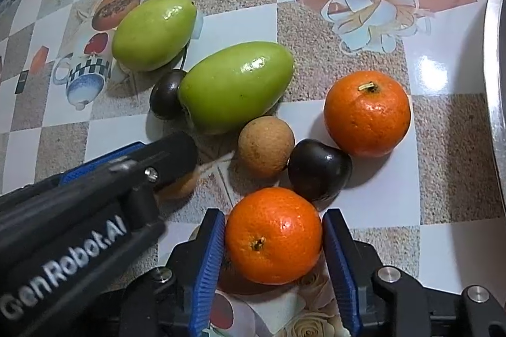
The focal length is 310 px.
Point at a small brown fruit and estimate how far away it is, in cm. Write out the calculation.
Pixel: (267, 139)
Endpoints: (252, 174), (276, 118)
Span in the image = √((276 − 252)² + (174 − 118)²) = 61 px
Actual span ≈ 2.6 cm
Depth = focal length × actual span ÷ span in the image = 310 × 2.6 ÷ 61 = 13.2 cm
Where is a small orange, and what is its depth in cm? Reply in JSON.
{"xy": [273, 231], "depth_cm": 10.7}
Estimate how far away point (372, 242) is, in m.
0.128
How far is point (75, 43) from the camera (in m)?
0.213
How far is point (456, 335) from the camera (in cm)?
5.9
